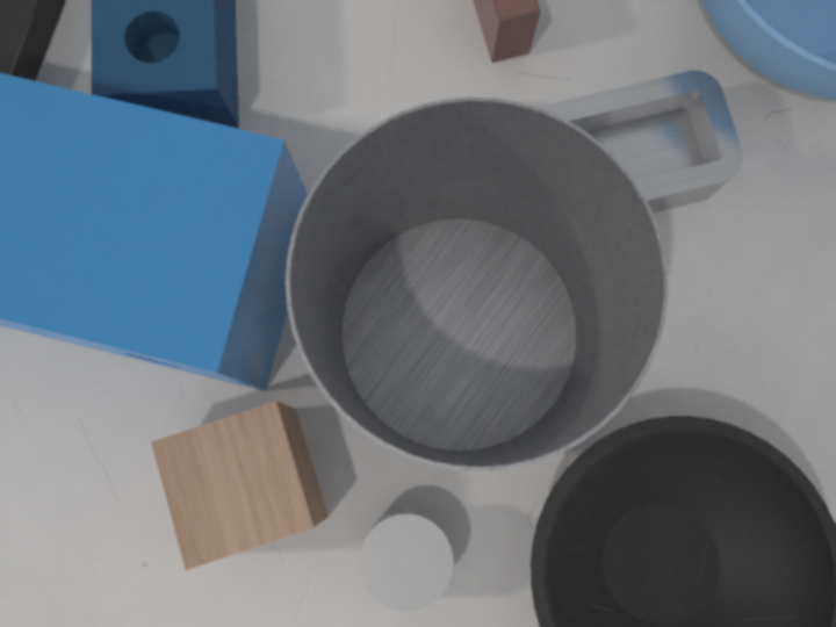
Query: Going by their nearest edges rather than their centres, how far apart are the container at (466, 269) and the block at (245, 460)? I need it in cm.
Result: 2.1 cm
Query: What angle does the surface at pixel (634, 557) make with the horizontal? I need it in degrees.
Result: 0 degrees
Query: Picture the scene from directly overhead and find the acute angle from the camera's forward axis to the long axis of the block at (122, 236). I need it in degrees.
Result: 75 degrees
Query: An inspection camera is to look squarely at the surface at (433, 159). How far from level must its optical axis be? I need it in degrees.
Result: 2 degrees
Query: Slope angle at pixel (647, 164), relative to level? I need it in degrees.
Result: 0 degrees
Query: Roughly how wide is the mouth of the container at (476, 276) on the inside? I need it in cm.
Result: 10.5 cm
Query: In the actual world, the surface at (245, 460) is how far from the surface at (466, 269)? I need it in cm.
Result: 11.8 cm
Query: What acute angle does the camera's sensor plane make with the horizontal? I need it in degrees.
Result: 10 degrees
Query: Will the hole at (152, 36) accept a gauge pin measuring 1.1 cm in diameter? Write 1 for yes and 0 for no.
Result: 1
